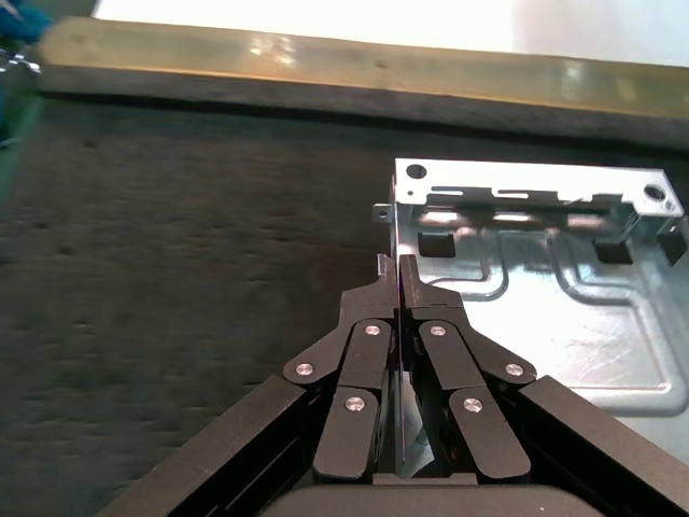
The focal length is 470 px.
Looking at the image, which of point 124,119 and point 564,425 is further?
point 124,119

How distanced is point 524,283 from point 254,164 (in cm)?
17.3

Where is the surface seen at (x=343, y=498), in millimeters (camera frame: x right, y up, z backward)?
(0, -33, -64)

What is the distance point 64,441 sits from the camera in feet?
0.700

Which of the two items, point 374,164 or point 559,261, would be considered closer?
point 559,261

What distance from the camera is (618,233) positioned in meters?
0.187

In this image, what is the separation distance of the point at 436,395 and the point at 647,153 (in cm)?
26.0

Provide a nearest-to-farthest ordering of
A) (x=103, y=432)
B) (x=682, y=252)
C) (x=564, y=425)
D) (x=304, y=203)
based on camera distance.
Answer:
(x=564, y=425)
(x=682, y=252)
(x=103, y=432)
(x=304, y=203)

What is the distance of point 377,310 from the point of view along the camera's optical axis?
12.5 centimetres

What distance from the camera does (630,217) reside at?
0.182m

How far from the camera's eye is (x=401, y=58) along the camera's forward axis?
0.307 meters

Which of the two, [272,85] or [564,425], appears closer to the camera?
[564,425]

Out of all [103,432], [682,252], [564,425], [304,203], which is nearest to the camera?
[564,425]

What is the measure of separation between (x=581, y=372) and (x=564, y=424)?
0.093 metres

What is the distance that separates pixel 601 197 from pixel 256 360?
170 mm

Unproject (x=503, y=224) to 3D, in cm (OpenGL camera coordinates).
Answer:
(6.6, 1.4, -19.1)

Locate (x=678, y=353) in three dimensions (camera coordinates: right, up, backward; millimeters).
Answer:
(121, -35, -163)

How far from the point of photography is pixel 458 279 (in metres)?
0.182

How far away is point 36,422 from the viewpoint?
0.217 m

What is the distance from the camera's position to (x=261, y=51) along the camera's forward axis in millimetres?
301

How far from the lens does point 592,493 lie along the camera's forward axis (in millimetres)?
80

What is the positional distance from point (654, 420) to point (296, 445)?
128 millimetres

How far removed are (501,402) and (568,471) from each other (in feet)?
0.058
